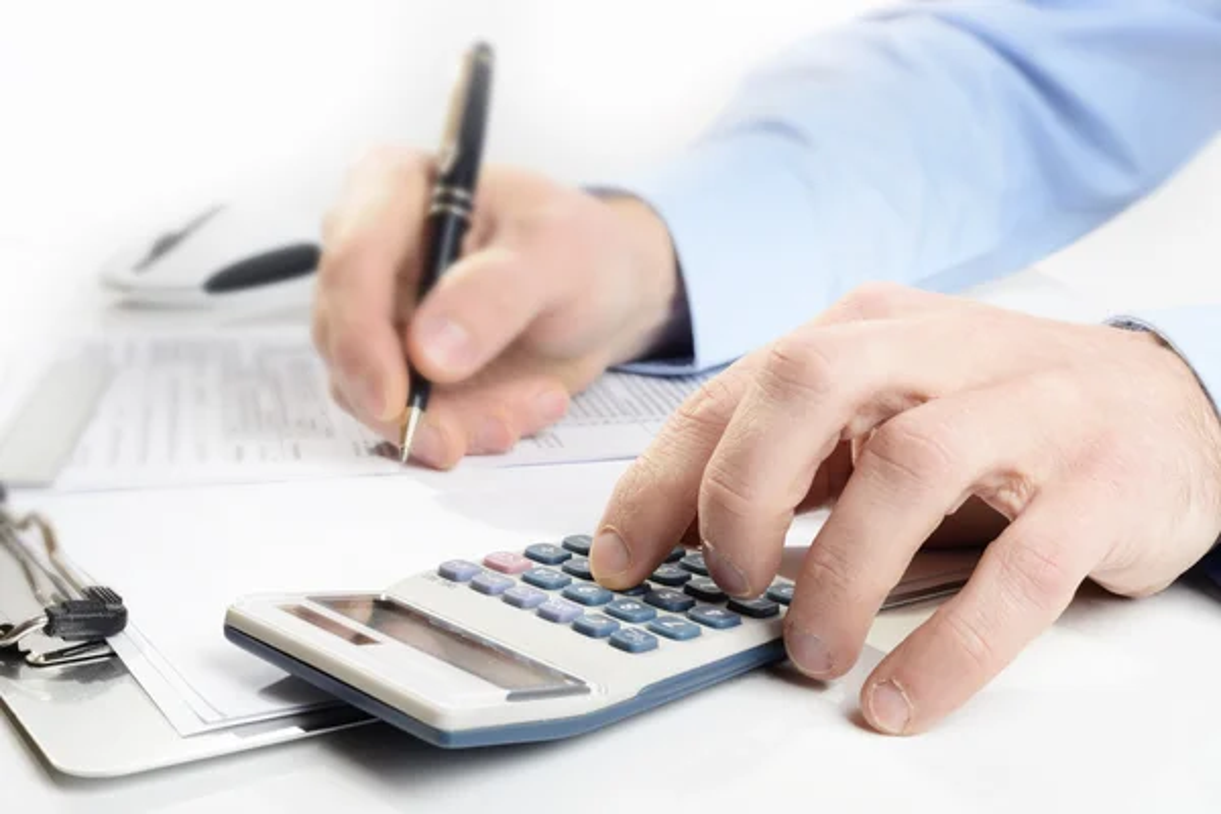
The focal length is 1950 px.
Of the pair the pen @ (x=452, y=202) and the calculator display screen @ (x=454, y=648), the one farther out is the pen.
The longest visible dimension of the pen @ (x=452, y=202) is 14.7 cm.
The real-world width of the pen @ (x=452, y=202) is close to 1.3 cm.
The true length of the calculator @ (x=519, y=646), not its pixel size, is 12.1 cm.
